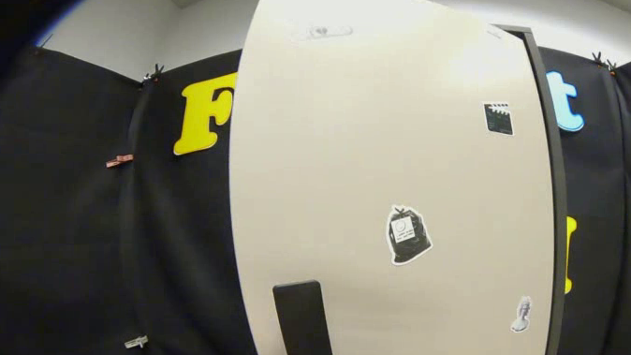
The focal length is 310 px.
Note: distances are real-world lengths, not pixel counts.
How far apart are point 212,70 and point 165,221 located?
22.76 inches

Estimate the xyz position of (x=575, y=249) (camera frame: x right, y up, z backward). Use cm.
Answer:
(78.8, -21.6, -67.0)

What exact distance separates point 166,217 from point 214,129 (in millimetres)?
323

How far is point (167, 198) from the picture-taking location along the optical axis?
34.77 inches

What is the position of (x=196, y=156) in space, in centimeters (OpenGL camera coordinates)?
(-37.0, 9.0, -90.1)

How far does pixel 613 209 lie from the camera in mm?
655

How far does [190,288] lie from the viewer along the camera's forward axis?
78.8 centimetres

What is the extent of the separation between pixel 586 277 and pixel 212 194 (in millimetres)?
1194

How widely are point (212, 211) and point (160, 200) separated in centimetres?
20.1

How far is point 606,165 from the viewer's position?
693 millimetres

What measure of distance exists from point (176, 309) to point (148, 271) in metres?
0.165

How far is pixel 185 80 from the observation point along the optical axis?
1007mm

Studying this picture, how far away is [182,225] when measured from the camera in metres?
0.854

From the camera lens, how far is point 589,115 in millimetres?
737

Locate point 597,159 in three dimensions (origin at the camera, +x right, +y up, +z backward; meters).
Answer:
(0.896, 0.139, -0.705)

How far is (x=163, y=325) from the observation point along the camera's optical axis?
784 mm

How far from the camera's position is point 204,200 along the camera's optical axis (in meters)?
0.856
